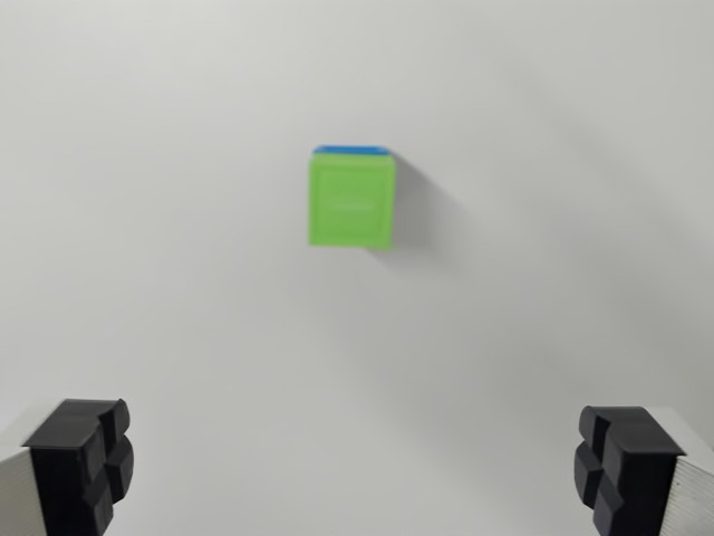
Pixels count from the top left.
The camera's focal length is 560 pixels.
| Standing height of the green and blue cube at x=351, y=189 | 10.4 cm |
